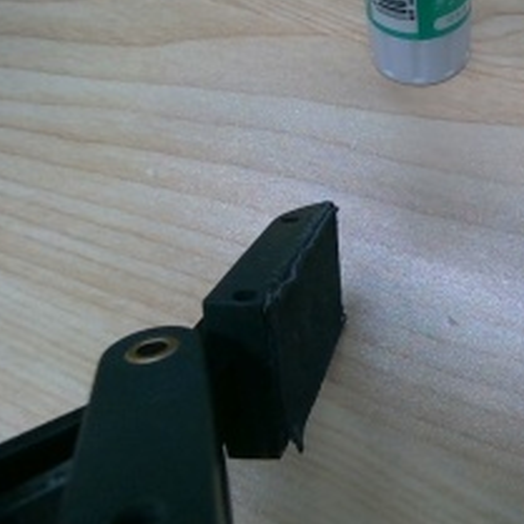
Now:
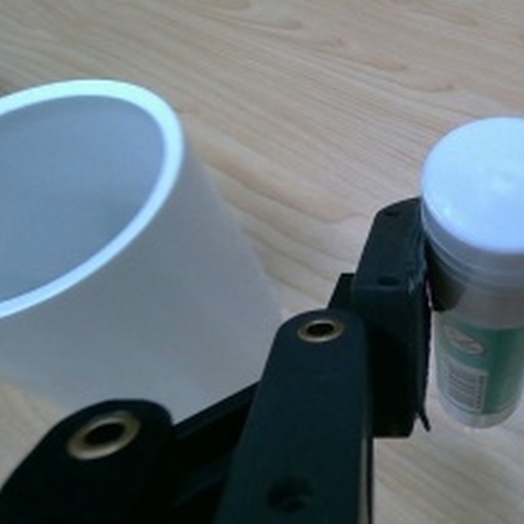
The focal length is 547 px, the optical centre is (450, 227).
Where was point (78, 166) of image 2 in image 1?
out of view
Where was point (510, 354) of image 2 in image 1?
moved
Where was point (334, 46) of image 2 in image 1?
out of view
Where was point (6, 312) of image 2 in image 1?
out of view
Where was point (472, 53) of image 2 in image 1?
out of view
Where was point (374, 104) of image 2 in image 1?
out of view
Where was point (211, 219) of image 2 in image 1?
out of view
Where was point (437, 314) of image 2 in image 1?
moved
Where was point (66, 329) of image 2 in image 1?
out of view
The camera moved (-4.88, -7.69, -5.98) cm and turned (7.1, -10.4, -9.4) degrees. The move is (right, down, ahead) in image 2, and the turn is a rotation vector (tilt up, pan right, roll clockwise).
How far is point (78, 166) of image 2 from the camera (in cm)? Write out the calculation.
Same point in image 1: out of view, so can't triangulate
Depth ≈ 18.4 cm
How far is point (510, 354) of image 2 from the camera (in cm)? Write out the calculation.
Same point in image 1: it moved, so can't triangulate
Depth ≈ 10.3 cm
